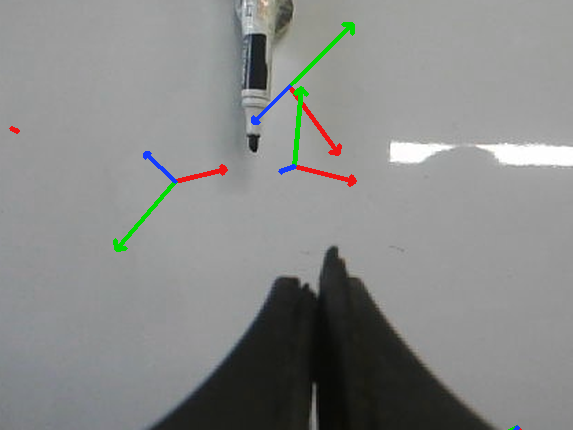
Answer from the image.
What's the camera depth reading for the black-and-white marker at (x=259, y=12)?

approx. 33.1 cm

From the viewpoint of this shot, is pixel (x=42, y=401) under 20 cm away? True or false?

false

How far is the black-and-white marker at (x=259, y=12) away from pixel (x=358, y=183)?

approx. 10.1 cm

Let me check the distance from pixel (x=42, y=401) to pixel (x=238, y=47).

approx. 21.2 cm

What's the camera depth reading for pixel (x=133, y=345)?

approx. 36.3 cm

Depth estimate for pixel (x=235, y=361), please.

approx. 9.3 cm

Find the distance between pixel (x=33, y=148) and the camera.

approx. 36.6 cm

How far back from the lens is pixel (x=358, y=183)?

approx. 35.1 cm

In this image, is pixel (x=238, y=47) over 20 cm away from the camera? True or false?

true

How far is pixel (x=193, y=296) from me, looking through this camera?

approx. 36.0 cm

